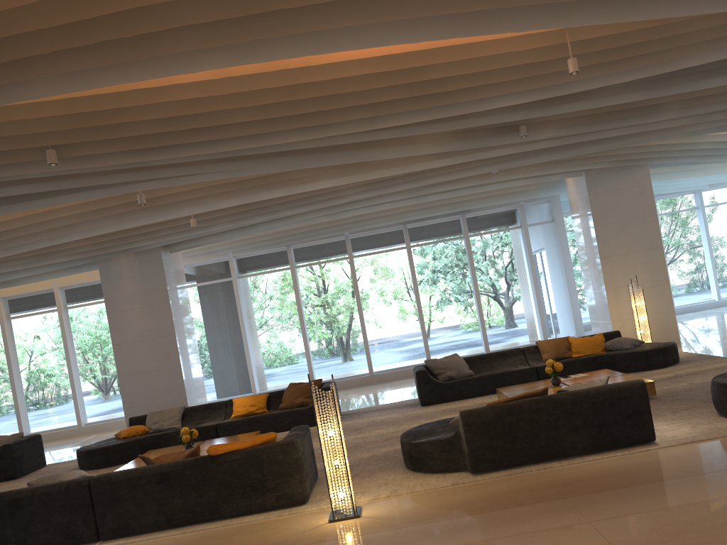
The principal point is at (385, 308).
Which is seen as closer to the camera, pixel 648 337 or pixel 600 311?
pixel 648 337

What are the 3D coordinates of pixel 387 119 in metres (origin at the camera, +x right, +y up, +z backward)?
(0.03, 2.00, -6.65)

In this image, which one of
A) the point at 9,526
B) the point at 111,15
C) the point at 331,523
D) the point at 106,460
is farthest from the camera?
the point at 106,460

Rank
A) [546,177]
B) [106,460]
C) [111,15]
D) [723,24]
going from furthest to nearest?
[546,177] > [106,460] > [723,24] > [111,15]

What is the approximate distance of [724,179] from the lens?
1841 cm

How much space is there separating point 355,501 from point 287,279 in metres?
10.1

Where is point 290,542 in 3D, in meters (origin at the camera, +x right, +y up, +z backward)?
(-0.71, -1.75, -4.73)

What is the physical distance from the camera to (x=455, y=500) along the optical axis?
5.02m

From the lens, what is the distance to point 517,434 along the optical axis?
5530mm

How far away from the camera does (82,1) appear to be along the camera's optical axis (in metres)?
4.00

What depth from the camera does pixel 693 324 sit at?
1500 cm

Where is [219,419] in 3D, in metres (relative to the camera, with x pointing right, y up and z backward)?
(-2.73, -1.81, -10.36)

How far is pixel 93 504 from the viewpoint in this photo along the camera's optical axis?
18.4 feet

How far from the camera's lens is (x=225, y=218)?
1072cm

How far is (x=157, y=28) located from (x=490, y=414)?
394 centimetres

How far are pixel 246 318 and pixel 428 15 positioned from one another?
11257mm

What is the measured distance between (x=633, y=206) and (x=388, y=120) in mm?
7311

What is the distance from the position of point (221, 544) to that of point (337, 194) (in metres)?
6.52

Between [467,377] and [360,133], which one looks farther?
[467,377]

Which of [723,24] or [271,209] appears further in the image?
[271,209]

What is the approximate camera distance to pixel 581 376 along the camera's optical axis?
868 centimetres

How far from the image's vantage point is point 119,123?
601 cm

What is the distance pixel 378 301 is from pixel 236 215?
16.4ft
